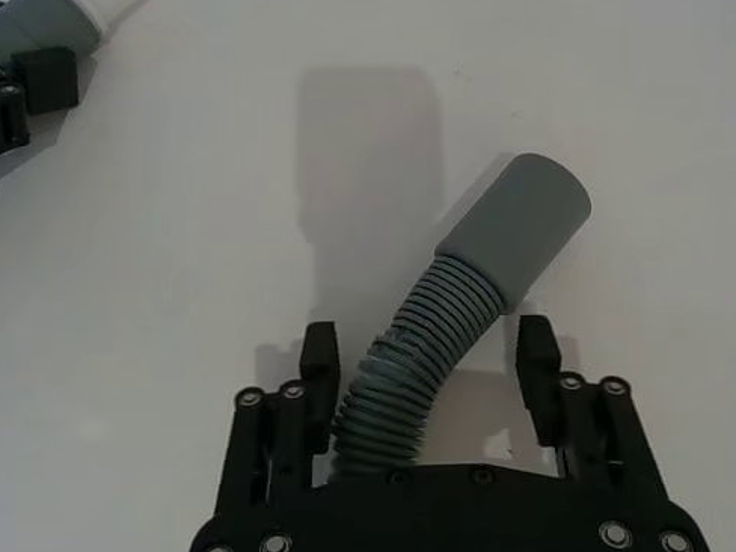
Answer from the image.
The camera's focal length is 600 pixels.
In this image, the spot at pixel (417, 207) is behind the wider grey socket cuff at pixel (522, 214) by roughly 32 mm.
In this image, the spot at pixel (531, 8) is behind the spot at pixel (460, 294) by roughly 43 mm.
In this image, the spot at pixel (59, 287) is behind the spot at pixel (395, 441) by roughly 44 mm.
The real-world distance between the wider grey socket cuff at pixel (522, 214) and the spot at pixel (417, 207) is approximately 42 mm.
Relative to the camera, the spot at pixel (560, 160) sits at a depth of 190 mm.
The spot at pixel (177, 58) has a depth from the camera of 216 mm.
